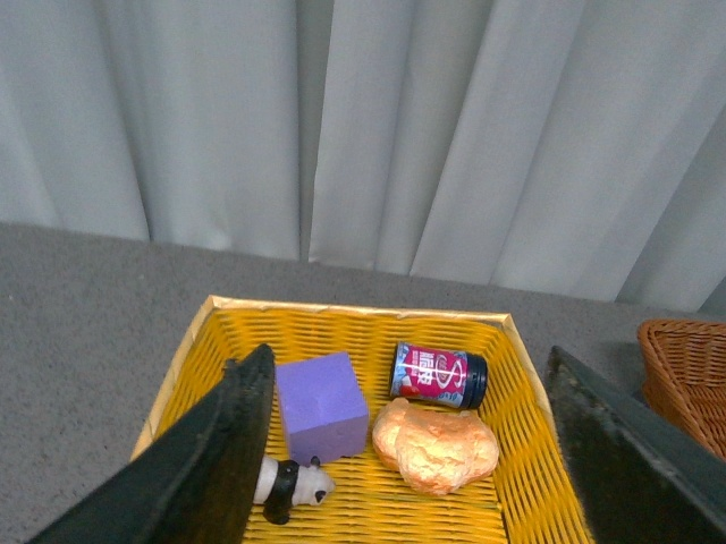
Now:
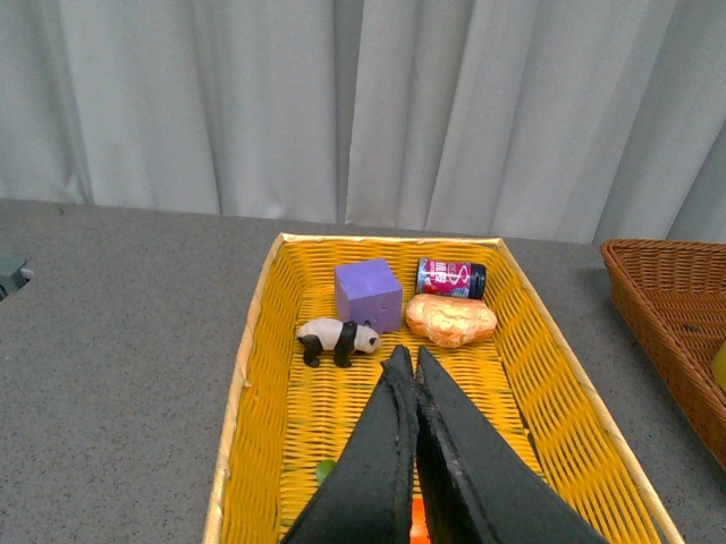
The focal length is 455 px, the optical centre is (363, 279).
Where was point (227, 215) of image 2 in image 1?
[158, 242]
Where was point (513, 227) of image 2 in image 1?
[521, 276]
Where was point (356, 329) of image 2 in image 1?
[297, 477]
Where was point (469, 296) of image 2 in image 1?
[462, 404]
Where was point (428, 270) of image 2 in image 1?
[408, 362]
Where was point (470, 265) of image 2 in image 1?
[466, 358]
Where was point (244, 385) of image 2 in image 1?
out of view
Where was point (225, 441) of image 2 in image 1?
out of view
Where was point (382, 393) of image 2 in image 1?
on the gripper
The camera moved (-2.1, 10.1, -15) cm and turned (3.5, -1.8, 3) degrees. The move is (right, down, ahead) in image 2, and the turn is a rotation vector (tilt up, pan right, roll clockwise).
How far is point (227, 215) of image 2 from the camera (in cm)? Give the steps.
Match in image 1: (158, 242)
Lens distortion: small
Without the rotation = (158, 242) rotated by (-3.5, 1.8, -3) degrees = (175, 280)
Shift in y = 280 - 215 = 65 px
Pixels from centre = 280 - 279 = 1 px
Depth = (focal length * move down - pixels from centre * move ahead) / shift = (455 * 10.1 - 1 * (-15)) / 65 = (4595.5 - (-15)) / 65 = 4610.5 / 65 = 70.9 cm
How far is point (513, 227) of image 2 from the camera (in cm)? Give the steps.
Match in image 1: (521, 276)
Lens distortion: small
Without the rotation = (521, 276) rotated by (-3.5, 1.8, -3) degrees = (538, 295)
Shift in y = 295 - 227 = 68 px
Pixels from centre = 295 - 279 = 16 px
Depth = (focal length * move down - pixels from centre * move ahead) / shift = (455 * 10.1 - 16 * (-15)) / 68 = (4595.5 - (-240)) / 68 = 4835.5 / 68 = 71.1 cm
